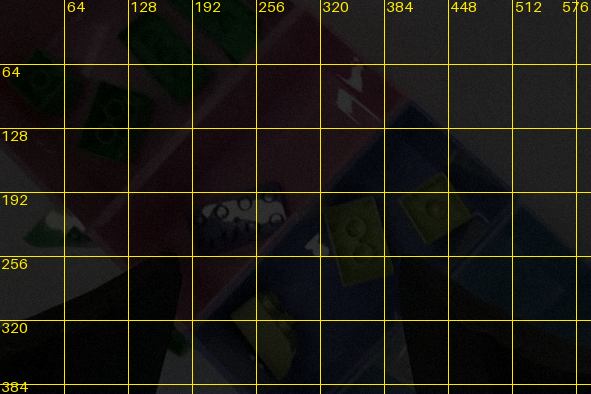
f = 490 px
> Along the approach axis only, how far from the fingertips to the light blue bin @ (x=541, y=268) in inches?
3.1
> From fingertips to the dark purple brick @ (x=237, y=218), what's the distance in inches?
6.3
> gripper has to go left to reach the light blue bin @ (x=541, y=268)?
Nope
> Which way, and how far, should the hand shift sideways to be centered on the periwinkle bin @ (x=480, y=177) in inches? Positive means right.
+3.8
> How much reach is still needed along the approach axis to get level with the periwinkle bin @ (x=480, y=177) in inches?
3.6
